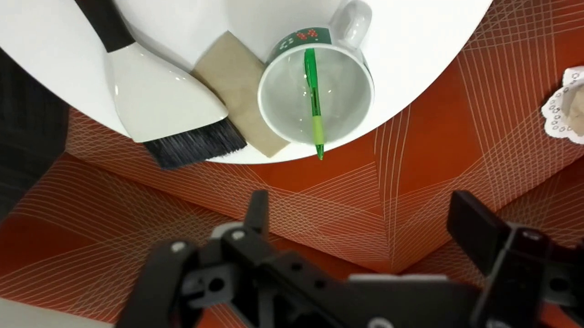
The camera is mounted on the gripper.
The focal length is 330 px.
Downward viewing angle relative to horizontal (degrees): 48°
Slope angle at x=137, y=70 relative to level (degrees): 10°
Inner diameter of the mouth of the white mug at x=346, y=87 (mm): 117 millimetres
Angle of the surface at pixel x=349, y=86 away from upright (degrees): 21°
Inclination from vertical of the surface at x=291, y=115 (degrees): 11°
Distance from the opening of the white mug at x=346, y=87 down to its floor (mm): 84 millimetres
